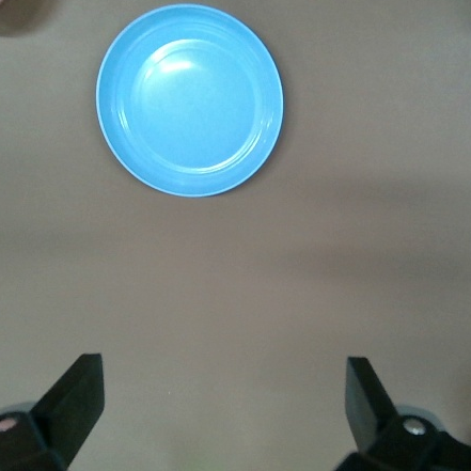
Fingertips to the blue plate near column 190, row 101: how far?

0.349 m

